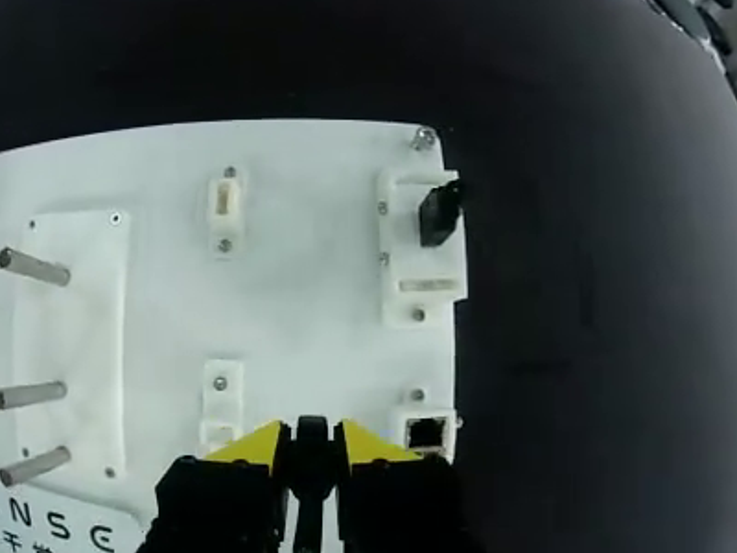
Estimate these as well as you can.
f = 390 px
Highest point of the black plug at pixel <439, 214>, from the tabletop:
63 mm
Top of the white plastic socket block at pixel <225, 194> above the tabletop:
22 mm
